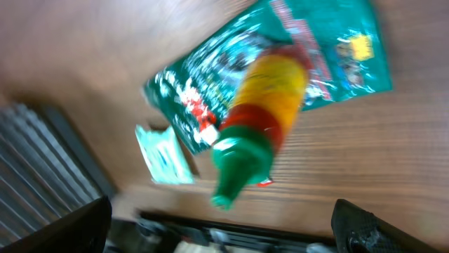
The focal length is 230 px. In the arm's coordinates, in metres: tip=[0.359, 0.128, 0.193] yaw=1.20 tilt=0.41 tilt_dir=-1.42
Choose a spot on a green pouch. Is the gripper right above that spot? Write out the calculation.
Green pouch: pixel (330, 27)
Going straight down, the gripper lands at: (269, 102)
Gap right in the image ~ 0.032 m
Gap up in the image ~ 0.036 m
Image right, in the arm's axes = (cos(yaw), sin(yaw)) = (cos(1.20), sin(1.20)) = (0.362, 0.932)
Image up, in the arm's axes = (-sin(yaw), cos(yaw)) = (-0.932, 0.362)
Move = gap right * image right + gap up * image up = 0.032 * (0.362, 0.932) + 0.036 * (-0.932, 0.362) = (-0.022, 0.043) m
Target = tip + move = (0.359, 0.128) + (-0.022, 0.043) = (0.337, 0.171) m
Length of the move = sqrt((-0.022)**2 + 0.043**2) = 0.048 m
Lined up (within 0.02 m)? 0.048 >= 0.02, so no
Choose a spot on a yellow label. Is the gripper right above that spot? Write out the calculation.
Yellow label: pixel (360, 41)
Going straight down, the gripper lands at: (269, 102)
Gap right in the image ~ 0.060 m
Gap up in the image ~ 0.027 m
Image right, in the arm's axes = (cos(yaw), sin(yaw)) = (cos(1.20), sin(1.20)) = (0.362, 0.932)
Image up, in the arm's axes = (-sin(yaw), cos(yaw)) = (-0.932, 0.362)
Move = gap right * image right + gap up * image up = 0.060 * (0.362, 0.932) + 0.027 * (-0.932, 0.362) = (-0.003, 0.066) m
Target = tip + move = (0.359, 0.128) + (-0.003, 0.066) = (0.356, 0.194) m
Length of the move = sqrt((-0.003)**2 + 0.066**2) = 0.066 m
Lined up (within 0.02 m)? 0.066 >= 0.02, so no
